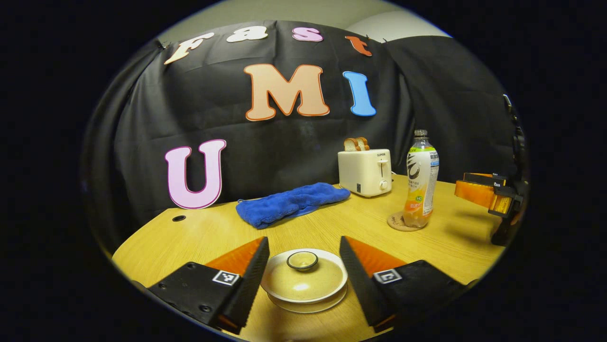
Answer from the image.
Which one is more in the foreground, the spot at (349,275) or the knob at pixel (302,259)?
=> the spot at (349,275)
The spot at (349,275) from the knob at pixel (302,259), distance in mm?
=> approx. 45 millimeters
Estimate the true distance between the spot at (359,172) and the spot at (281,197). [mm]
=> approx. 234 millimeters
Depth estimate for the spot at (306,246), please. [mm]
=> approx. 221 millimeters
